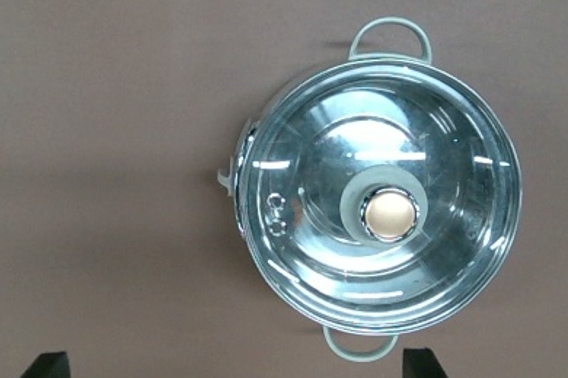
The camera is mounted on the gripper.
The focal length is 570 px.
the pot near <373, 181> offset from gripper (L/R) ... Right: 91 millimeters
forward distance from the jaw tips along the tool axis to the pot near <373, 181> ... 281 millimeters
